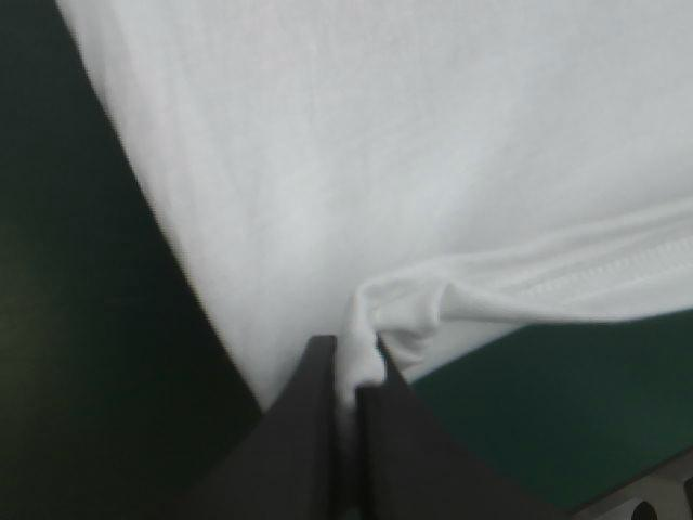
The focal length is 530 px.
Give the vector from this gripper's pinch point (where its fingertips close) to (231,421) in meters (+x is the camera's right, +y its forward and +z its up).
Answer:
(-0.033, 0.032, -0.022)

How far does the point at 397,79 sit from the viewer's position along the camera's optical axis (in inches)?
6.00

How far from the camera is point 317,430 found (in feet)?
0.261

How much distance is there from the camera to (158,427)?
14.8 cm

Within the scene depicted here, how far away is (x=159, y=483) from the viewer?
15.0 centimetres

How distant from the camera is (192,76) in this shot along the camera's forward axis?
136mm

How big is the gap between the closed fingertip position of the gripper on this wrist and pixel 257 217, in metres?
0.047

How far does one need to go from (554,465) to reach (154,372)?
13.2cm

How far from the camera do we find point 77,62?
13.3 centimetres

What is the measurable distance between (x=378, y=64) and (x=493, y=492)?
118mm

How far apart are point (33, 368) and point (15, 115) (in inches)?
2.52

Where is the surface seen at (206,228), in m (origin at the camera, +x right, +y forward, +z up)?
(-0.034, 0.136, 0.001)

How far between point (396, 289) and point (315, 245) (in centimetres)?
2.5

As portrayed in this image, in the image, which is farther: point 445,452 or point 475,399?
point 475,399

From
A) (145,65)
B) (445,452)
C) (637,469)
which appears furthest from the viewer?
(637,469)

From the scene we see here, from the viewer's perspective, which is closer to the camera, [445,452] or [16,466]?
[445,452]

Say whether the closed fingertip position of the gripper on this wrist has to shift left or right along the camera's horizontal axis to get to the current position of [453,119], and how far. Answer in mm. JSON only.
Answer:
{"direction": "right", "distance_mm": 31}

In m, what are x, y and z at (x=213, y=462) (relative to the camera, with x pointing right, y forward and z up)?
(-0.036, 0.152, -0.065)

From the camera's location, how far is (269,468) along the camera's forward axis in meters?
0.069

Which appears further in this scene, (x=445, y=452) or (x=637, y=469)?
(x=637, y=469)

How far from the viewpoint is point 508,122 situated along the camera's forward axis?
161 millimetres

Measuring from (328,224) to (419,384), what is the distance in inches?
2.32

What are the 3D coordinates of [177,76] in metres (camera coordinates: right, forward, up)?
(-0.041, 0.135, 0.039)

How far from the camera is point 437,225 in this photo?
0.152m

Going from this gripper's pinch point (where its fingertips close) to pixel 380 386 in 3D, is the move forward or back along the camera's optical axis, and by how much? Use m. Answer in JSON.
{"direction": "back", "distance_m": 0.028}

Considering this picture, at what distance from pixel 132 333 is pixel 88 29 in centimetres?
7.7

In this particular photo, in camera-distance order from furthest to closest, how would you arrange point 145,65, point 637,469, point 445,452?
point 637,469 → point 145,65 → point 445,452
